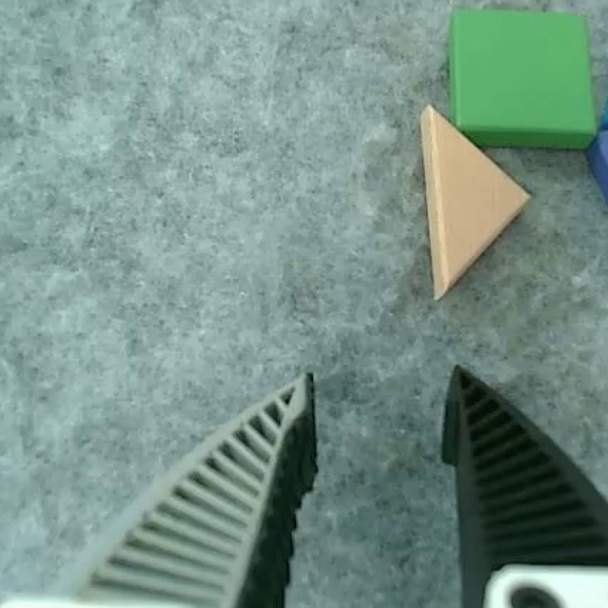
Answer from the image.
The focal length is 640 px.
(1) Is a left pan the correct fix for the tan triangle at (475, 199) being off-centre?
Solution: No
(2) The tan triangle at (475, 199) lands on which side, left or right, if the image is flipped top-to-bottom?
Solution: Right
